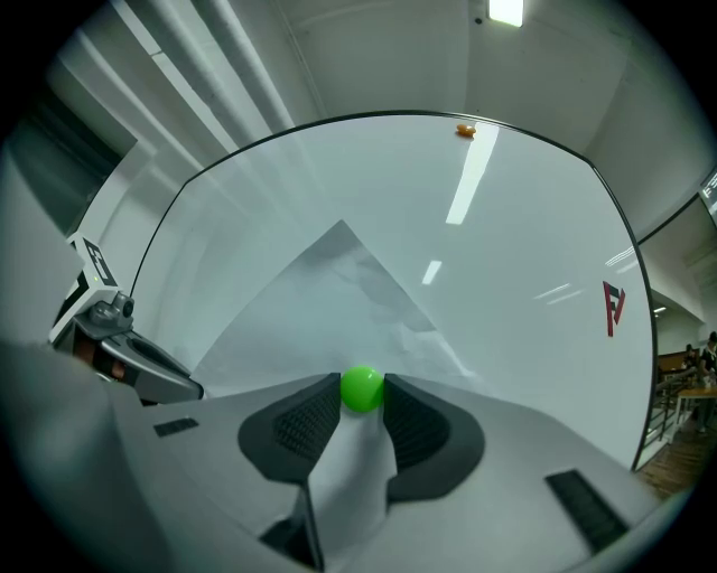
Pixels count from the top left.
[INFO] estimated 3D distance, the point at x=208, y=238 to the single green magnet at x=361, y=388: 11.4 in
